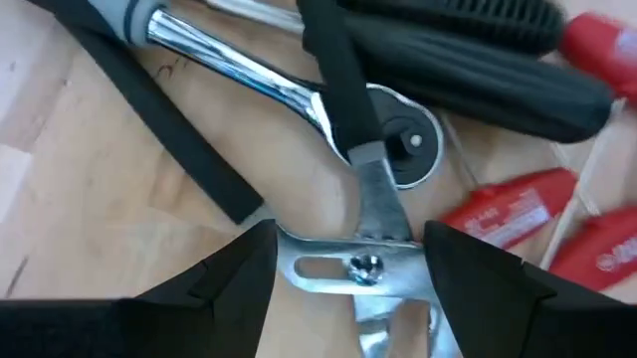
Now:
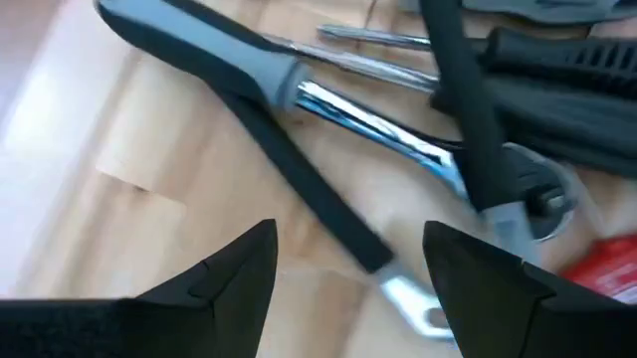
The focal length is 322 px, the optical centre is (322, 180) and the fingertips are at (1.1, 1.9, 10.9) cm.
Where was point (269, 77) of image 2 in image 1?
[111, 3]
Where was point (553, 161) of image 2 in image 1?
[425, 106]
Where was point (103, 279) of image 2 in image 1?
out of view
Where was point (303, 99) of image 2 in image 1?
[157, 34]
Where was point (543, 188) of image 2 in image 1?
[411, 131]
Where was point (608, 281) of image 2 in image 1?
[474, 225]
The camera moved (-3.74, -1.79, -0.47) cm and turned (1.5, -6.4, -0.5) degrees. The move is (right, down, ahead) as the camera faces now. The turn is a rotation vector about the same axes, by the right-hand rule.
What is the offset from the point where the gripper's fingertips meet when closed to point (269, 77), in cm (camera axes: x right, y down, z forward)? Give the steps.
Match in image 1: (111, 3)
Lens distortion: small
Without the rotation = (111, 3) rotated by (-1.5, 6.4, 0.5) degrees = (163, 23)
Shift in x = 163 - 269 = -106 px
Pixels from centre = 163 - 322 = -159 px
Depth = (focal length * move right - pixels from centre * move ahead) / shift = (322 * (-3.74) - (-159) * (-0.47)) / (-106) = (-1204.28 - 74.73) / (-106) = -1279.01 / (-106) = 12.1 cm
Right of the camera = (x - centre x) * depth / focal length = (269 - 322) * 12.1 / 322 = -2.0 cm
Down from the camera = (y - centre y) * depth / focal length = (77 - 180) * 12.1 / 322 = -3.9 cm
From the fingertips = (right, down, depth) - fingertips = (-2.0, -3.9, 12.1) - (1.1, 1.9, 10.9) = (-3.1, -5.8, 1.2) cm
Would the fingertips close on that exact spot? no
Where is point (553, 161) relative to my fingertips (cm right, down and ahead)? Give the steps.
Match in image 1: (425, 106)
Lens distortion: small
Without the rotation = (425, 106) rotated by (-1.5, 6.4, 0.5) degrees = (466, 113)
Shift in x = 466 - 553 = -87 px
Pixels from centre = 466 - 322 = 144 px
Depth = (focal length * move right - pixels from centre * move ahead) / shift = (322 * (-3.74) - 144 * (-0.47)) / (-87) = (-1204.28 - (-67.68)) / (-87) = -1136.6 / (-87) = 13.1 cm
Right of the camera = (x - centre x) * depth / focal length = (553 - 322) * 13.1 / 322 = 9.4 cm
Down from the camera = (y - centre y) * depth / focal length = (161 - 180) * 13.1 / 322 = -0.8 cm
From the fingertips = (right, down, depth) - fingertips = (9.4, -0.8, 13.1) - (1.1, 1.9, 10.9) = (8.3, -2.7, 2.2) cm
Would the fingertips close on that exact spot? no
